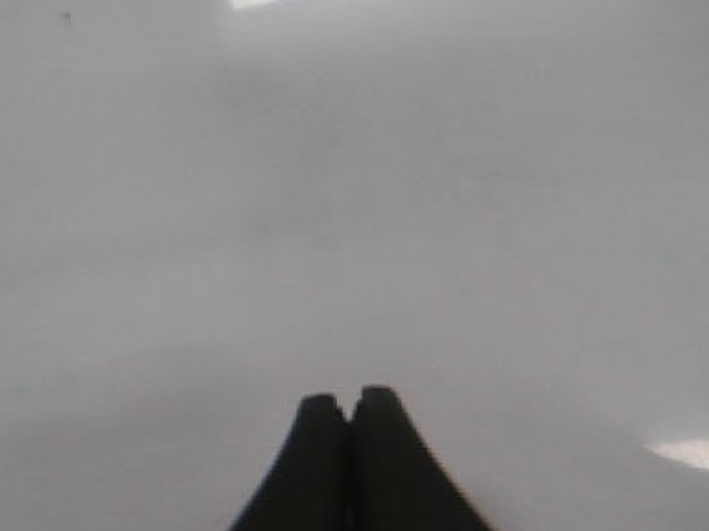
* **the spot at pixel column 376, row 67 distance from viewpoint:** 176 mm
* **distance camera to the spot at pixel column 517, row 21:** 172 mm
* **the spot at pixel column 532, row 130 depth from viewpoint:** 171 mm
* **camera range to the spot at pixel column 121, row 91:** 184 mm
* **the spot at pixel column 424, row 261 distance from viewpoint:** 173 mm
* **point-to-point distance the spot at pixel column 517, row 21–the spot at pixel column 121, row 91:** 81 mm
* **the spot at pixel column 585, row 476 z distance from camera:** 168 mm
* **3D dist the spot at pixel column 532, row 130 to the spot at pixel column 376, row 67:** 33 mm
